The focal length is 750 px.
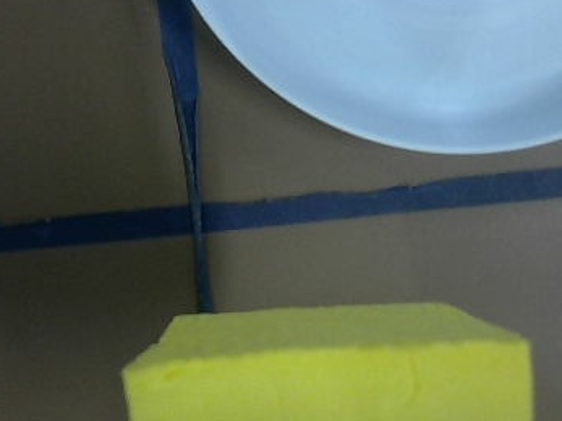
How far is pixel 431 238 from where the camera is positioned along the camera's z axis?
0.816 feet

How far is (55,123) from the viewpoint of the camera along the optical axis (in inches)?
9.46

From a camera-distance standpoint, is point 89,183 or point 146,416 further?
point 89,183

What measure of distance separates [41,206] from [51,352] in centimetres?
5.1

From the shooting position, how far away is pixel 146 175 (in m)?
0.24

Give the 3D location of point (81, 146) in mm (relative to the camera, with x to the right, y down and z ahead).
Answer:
(-65, -21, 242)

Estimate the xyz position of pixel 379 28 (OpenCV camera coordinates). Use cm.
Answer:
(3.0, -5.6, 23.0)

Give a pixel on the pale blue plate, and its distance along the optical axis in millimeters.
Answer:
[459, 52], 232 millimeters

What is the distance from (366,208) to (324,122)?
3.2 centimetres

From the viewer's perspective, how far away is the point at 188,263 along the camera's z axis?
249mm

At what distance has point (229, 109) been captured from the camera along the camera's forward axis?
240 mm

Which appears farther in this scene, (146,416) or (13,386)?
(13,386)

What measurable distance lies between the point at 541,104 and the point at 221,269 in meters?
0.12

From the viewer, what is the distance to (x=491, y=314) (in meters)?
0.25

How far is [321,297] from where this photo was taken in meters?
0.25

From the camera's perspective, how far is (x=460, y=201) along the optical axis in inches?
9.70

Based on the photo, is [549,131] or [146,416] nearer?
[146,416]

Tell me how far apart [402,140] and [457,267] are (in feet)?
0.17
